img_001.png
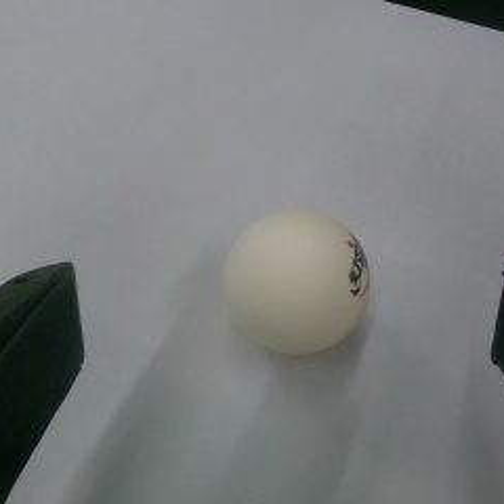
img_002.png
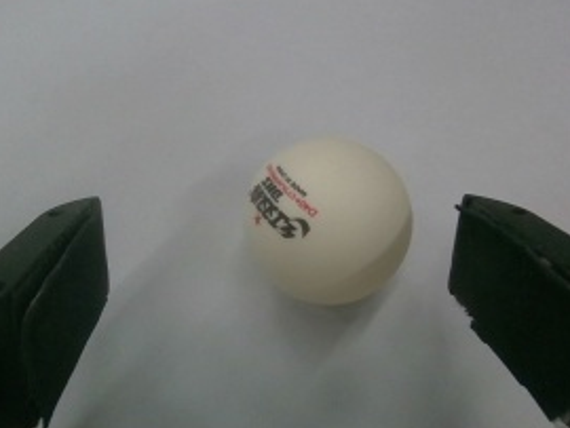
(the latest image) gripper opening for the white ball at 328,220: 3.6 cm
